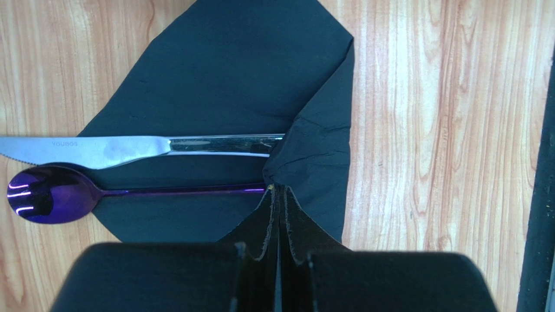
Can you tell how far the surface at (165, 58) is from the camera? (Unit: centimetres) approx. 17.3 cm
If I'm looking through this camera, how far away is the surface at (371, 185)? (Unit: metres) approx. 0.187 m
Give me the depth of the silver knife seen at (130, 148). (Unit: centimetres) approx. 18.1 cm
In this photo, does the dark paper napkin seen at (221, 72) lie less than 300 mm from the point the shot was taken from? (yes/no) yes
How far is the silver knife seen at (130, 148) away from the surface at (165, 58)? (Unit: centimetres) approx. 6.2 cm
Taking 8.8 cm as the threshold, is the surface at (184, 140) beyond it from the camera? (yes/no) yes
